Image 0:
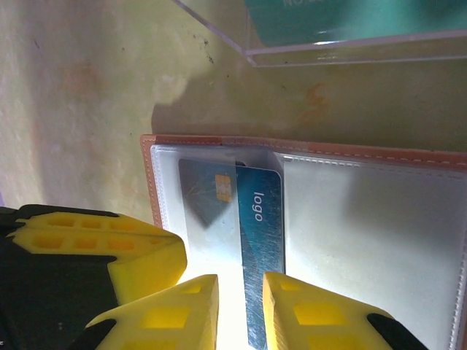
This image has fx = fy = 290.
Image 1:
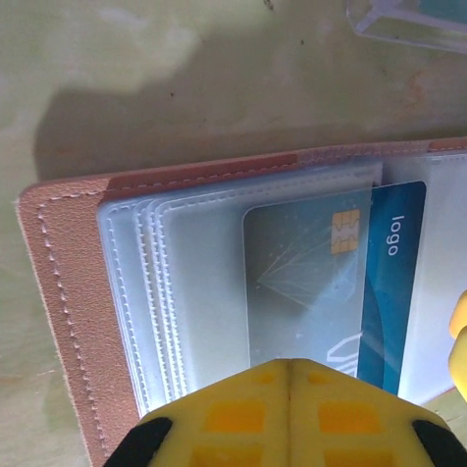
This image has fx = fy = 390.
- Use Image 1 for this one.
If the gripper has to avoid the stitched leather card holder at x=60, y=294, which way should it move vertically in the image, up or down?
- down
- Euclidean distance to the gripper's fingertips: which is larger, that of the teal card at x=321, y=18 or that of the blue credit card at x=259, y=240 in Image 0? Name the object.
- the teal card
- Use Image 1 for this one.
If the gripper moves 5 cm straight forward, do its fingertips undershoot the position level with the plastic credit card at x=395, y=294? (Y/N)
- N
